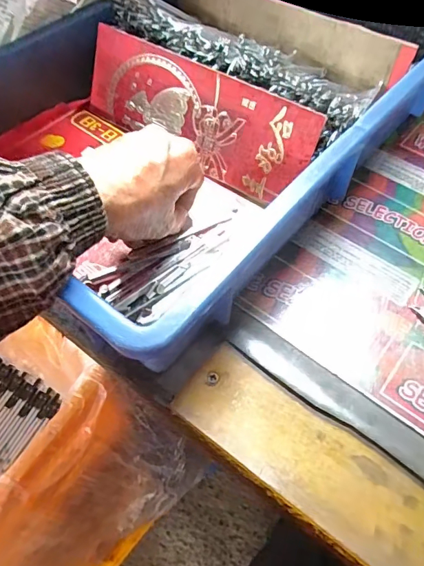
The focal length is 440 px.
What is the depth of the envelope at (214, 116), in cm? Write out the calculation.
Opposite edges: (92, 73), (308, 164)
Actual span ≈ 19.7 cm
Apparent span = √((308 − 92)² + (164 − 73)²) = 234 px
Distance from the camera = focal length × actual span / apparent span = 440 × 19.7 / 234 = 37.0 cm
